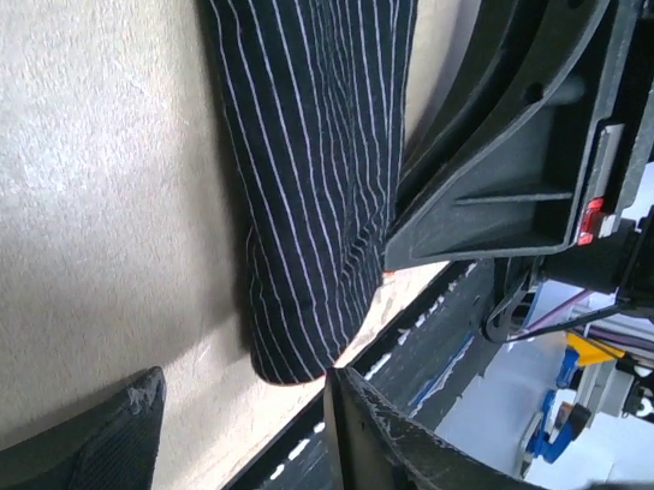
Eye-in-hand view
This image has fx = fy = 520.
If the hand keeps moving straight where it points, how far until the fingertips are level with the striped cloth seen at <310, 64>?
50 millimeters.
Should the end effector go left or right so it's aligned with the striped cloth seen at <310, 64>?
Right.
